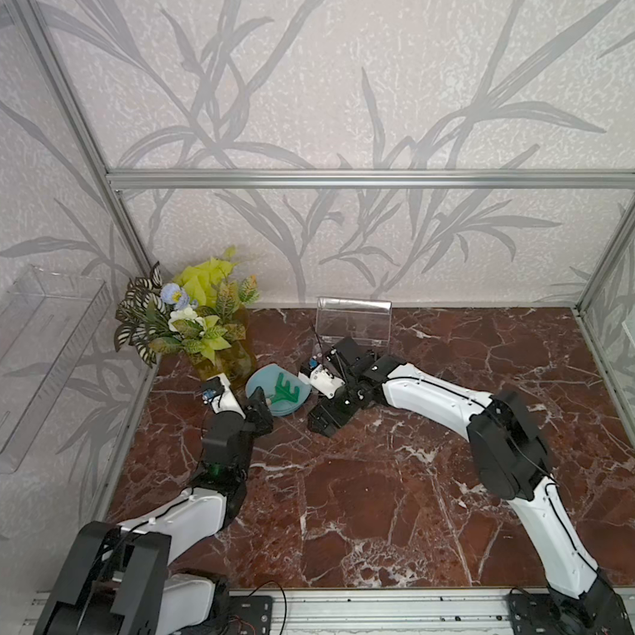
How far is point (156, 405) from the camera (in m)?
1.030
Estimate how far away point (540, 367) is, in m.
1.103
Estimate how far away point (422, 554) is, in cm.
82.2
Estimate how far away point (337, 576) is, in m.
0.798
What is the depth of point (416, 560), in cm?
81.5
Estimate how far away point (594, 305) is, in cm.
123.2
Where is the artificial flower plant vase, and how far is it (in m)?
(199, 312), 0.908 m
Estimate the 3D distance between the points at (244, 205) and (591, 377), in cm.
93.6
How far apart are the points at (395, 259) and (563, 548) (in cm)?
77.1
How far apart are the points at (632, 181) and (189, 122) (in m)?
0.950
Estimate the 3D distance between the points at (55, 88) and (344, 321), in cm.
76.9
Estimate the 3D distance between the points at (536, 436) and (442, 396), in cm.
13.7
